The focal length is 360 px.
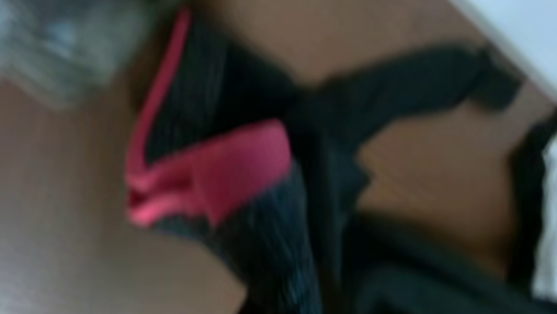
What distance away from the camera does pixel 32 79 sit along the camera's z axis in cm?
25.2

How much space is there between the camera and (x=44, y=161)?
0.26 m

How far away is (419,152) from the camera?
47.0cm

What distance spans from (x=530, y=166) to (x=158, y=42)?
621 mm

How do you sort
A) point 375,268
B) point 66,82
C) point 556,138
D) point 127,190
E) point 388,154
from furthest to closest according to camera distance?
1. point 556,138
2. point 388,154
3. point 375,268
4. point 127,190
5. point 66,82

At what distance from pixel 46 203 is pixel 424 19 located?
50.7 cm

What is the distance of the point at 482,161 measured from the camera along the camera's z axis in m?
0.55

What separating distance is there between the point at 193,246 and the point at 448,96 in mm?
400

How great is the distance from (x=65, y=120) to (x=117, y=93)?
0.04 m

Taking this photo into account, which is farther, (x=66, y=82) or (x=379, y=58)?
(x=379, y=58)

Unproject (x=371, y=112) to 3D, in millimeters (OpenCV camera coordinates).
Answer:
(111, -53, 422)

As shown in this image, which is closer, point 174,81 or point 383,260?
point 174,81

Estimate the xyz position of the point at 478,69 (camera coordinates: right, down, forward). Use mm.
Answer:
(300, -131, 513)

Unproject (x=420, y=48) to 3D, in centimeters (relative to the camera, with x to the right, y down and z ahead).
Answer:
(20.2, -15.3, 49.1)

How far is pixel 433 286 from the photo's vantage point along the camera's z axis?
1.235 feet

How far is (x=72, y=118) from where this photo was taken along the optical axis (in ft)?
0.90

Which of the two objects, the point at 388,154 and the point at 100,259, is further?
the point at 388,154

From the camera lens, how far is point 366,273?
375 millimetres

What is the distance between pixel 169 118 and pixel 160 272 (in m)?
0.13

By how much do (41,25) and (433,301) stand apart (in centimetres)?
42.8

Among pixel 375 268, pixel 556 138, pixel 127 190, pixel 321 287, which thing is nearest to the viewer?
pixel 321 287

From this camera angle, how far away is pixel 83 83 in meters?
0.27

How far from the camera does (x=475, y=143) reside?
1.770ft
